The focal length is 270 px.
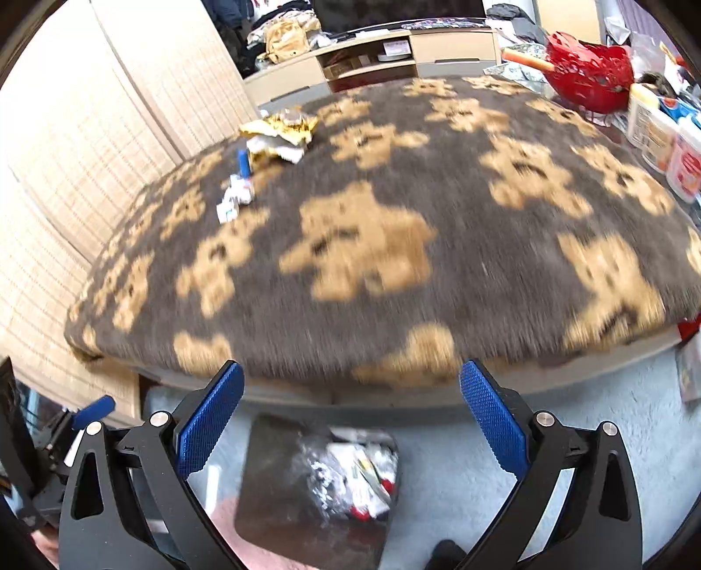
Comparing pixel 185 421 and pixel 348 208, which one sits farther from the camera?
pixel 348 208

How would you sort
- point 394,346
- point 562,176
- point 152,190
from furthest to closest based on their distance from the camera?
point 152,190
point 562,176
point 394,346

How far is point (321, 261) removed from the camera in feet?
0.651

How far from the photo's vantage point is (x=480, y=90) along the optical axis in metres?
0.319

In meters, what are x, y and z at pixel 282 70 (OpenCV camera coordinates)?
(-0.377, -1.224, 1.113)

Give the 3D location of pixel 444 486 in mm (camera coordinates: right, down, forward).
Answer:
(174, 361, 372)

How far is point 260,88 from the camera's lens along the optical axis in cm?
120.4

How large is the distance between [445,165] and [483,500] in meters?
0.535

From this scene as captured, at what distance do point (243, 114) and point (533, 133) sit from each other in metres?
1.111

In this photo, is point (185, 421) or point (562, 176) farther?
point (562, 176)

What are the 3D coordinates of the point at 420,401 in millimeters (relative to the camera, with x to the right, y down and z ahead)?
(132, 211, 461)

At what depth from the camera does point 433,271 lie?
0.165 metres

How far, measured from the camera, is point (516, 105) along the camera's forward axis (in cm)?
26.5

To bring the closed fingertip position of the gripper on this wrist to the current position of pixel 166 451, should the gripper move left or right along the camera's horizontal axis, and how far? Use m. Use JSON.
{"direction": "left", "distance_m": 0.050}

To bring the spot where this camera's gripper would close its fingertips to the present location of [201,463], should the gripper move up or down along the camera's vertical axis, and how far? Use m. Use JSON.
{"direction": "down", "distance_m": 0.018}

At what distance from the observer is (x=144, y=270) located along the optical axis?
29.8 cm

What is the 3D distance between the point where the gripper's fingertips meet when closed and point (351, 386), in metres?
0.058

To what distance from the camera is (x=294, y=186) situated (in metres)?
0.273

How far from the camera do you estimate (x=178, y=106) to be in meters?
0.617

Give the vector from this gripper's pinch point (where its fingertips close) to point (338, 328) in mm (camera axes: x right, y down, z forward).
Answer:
(-8, -12, 37)

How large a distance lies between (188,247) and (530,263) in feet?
1.115

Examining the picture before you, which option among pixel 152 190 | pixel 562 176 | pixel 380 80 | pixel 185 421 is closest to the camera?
pixel 185 421

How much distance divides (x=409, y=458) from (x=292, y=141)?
0.550 metres

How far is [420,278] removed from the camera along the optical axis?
165 mm

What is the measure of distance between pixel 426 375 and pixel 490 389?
7.4 centimetres

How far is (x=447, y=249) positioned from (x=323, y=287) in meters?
0.088

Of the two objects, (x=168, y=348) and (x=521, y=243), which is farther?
(x=168, y=348)
